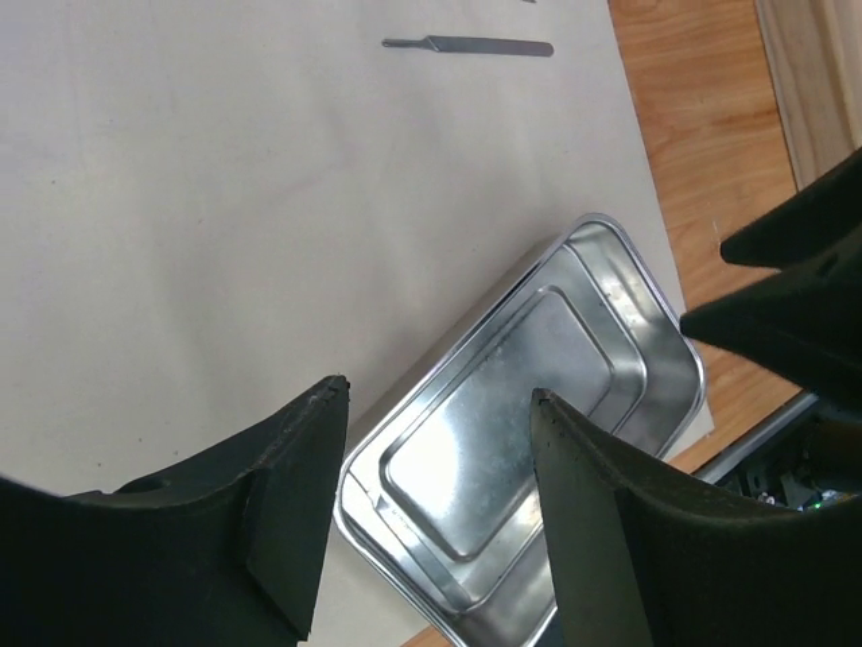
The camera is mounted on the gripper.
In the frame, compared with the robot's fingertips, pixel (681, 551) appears lower.
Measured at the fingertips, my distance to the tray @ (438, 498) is 18 centimeters.
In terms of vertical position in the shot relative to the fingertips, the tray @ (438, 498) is further down.
